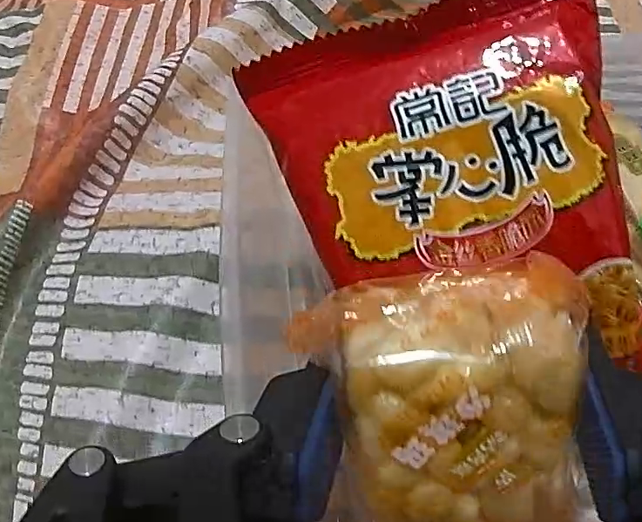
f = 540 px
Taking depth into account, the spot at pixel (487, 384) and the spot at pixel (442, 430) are 11 mm apart.
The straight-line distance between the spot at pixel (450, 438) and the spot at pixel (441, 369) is 13 mm.
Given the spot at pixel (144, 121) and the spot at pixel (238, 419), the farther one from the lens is the spot at pixel (144, 121).
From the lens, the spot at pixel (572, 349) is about 85 mm away.
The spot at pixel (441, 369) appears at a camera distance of 88 mm.
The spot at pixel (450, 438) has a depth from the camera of 88 mm.
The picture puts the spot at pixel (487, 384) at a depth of 86 mm.
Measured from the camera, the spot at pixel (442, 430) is 88 mm away.
